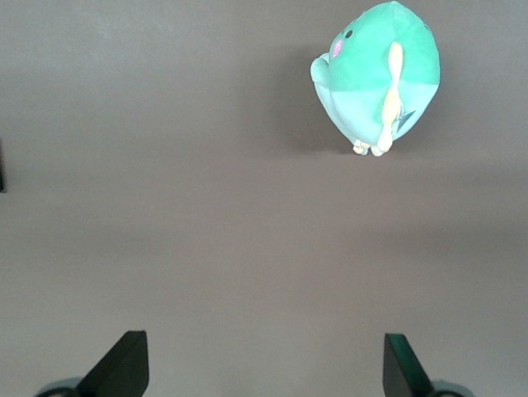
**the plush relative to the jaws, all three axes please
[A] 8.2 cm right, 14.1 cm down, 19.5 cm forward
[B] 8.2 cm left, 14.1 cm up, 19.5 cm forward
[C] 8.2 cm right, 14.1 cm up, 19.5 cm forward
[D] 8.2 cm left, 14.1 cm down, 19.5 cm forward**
C

